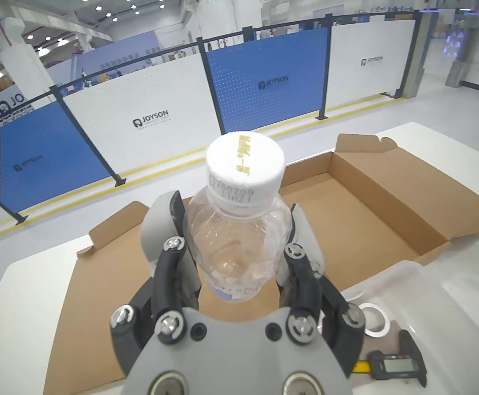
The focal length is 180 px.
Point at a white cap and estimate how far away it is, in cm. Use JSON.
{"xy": [245, 164], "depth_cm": 7.7}
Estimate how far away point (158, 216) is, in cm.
10.8
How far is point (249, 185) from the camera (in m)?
0.07
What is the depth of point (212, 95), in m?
2.02
